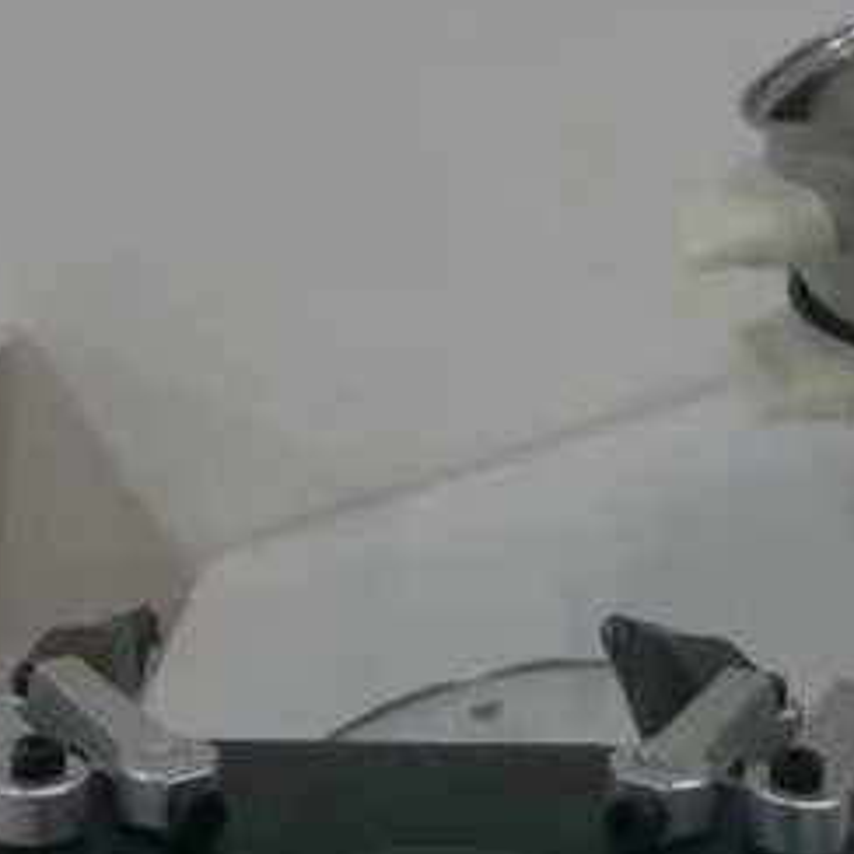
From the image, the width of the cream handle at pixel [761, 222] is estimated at 1.7 in.
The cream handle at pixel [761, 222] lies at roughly 14.5 in from the camera.
